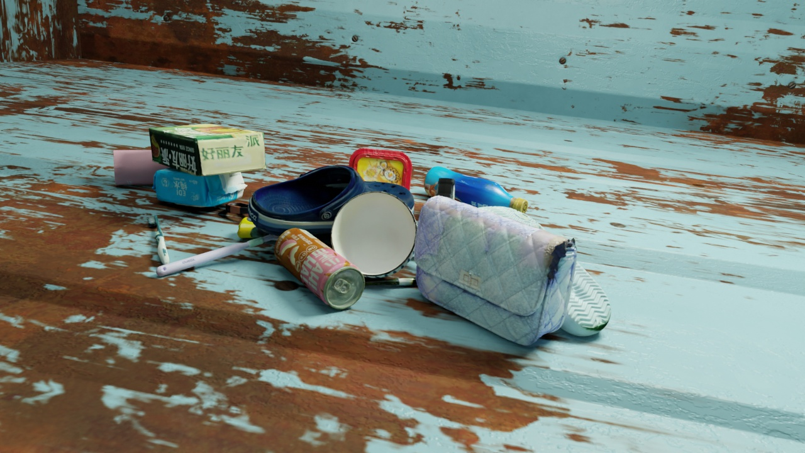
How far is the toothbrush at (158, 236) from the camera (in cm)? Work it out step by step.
Opposite edges: (151, 216), (166, 264)
Actual size across the line of sight ≈ 7.2 cm
Size in the image = √((166 - 151)² + (264 - 216)²) = 50 px
Focal length ≈ 580 px
Distance = focal length × actual size / size in the image = 580 × 7.2 / 50 = 83.5 cm
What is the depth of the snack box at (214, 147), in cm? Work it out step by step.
Opposite edges: (151, 153), (264, 145)
Actual size across the line of sight ≈ 19.1 cm
Size in the image = √((264 - 151)² + (153 - 145)²) = 113 px
Distance = focal length × actual size / size in the image = 580 × 19.1 / 113 = 98.0 cm
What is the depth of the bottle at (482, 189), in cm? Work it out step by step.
Opposite edges: (425, 179), (528, 202)
Actual size across the line of sight ≈ 20.8 cm
Size in the image = √((528 - 425)² + (202 - 179)²) = 106 px
Distance = focal length × actual size / size in the image = 580 × 20.8 / 106 = 113.8 cm
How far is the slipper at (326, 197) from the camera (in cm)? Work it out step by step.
Opposite edges: (256, 227), (403, 186)
Actual size across the line of sight ≈ 22.3 cm
Size in the image = √((403 - 256)² + (227 - 186)²) = 153 px
Distance = focal length × actual size / size in the image = 580 × 22.3 / 153 = 84.5 cm
